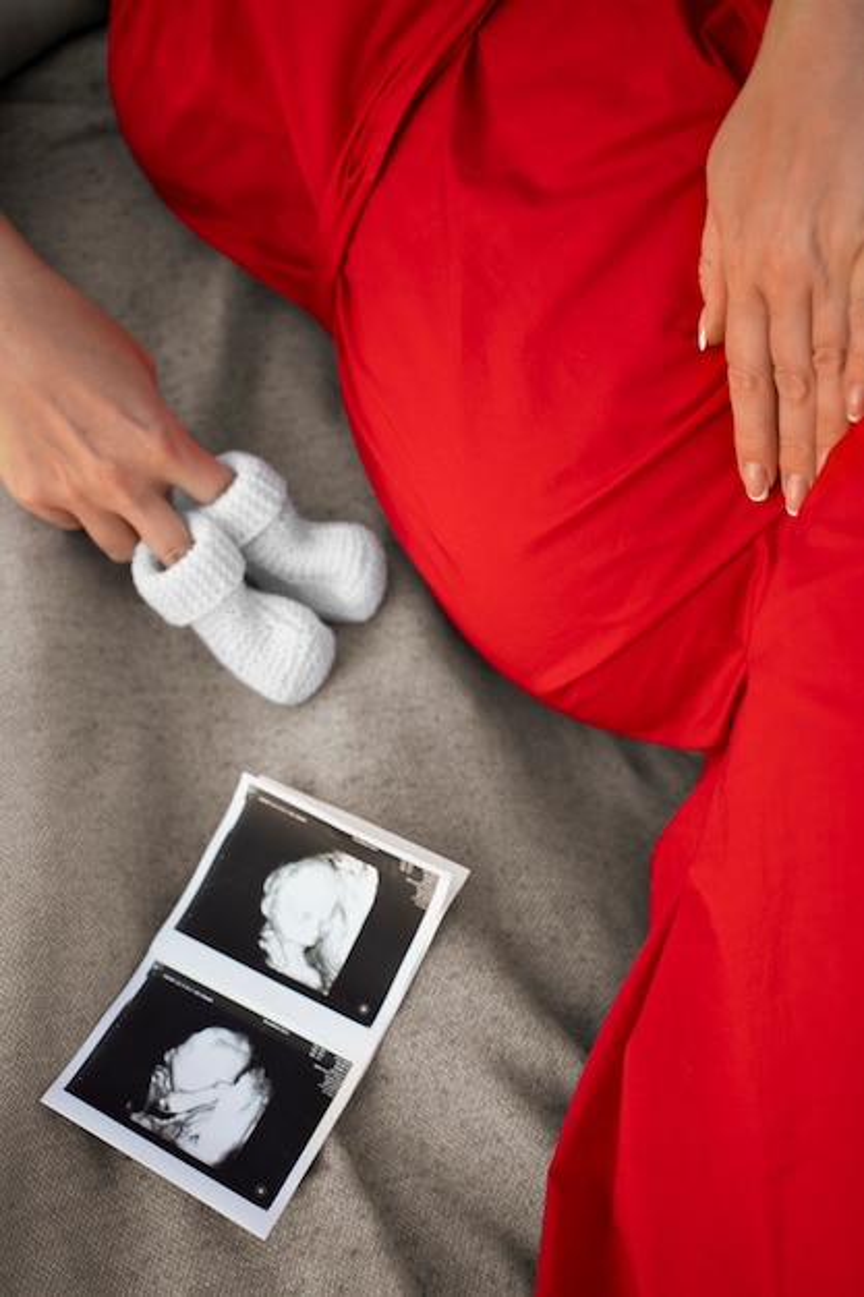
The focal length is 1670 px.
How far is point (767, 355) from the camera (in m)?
0.65
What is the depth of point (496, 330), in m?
0.68
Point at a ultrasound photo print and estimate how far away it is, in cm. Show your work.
Location: (210, 1084)
Edge pixels: (104, 1034), (313, 1132)
Apparent size = sqrt((313 - 104)^2 + (1132 - 1034)^2) = 231 px
Real size: about 9.6 cm
Distance = focal length * real size / apparent size = 1670 * 9.6 / 231 = 69.4 cm
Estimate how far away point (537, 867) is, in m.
0.75
